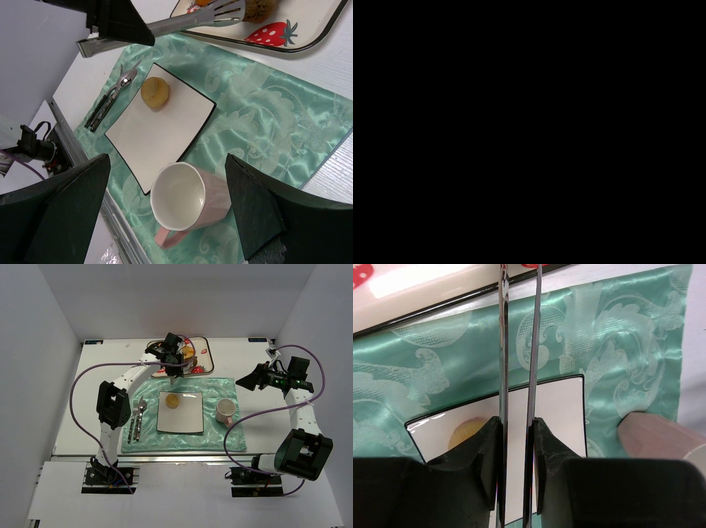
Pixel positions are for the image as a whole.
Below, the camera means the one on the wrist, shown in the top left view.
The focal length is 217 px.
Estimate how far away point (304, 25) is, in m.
0.342
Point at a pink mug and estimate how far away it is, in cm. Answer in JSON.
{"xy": [182, 196], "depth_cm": 30.7}
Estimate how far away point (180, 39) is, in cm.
49.3
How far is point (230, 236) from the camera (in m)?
0.318
